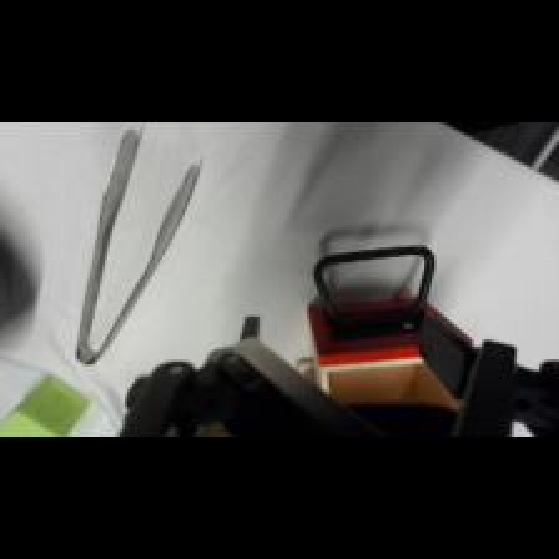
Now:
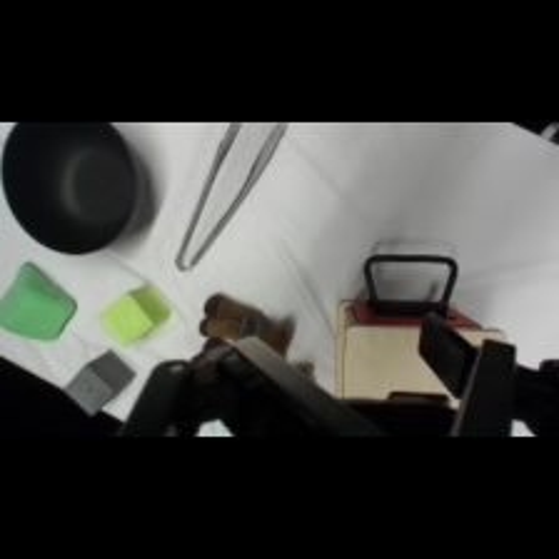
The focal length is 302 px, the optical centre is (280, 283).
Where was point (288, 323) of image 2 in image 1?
hidden
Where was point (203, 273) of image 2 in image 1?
[119, 357]
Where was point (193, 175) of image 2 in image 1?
[76, 242]
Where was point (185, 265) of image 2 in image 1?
[94, 350]
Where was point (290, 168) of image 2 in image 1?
[213, 226]
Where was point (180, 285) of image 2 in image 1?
[93, 373]
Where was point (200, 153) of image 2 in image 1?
[79, 211]
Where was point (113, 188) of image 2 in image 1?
out of view
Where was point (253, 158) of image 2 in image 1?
[158, 215]
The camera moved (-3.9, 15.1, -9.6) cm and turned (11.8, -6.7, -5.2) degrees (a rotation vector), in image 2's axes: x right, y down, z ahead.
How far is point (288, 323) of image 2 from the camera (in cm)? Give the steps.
Same point in image 1: hidden, so can't triangulate
Depth by eye ≈ 42.6 cm
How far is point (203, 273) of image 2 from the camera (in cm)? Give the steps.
Same point in image 1: (119, 357)
Lens distortion: small
Without the rotation = (119, 357) rotated by (-11.8, 6.7, 5.2) degrees = (144, 407)
Parallax in y = 407 - 273 = 134 px
Pixels from centre = 407 - 283 = 124 px
Depth = (focal length * move down - pixels from centre * move ahead) / parallax = (302 * 15.1 - 124 * (-9.6)) / 134 = (4560.2 - (-1190.4)) / 134 = 5750.6 / 134 = 42.9 cm
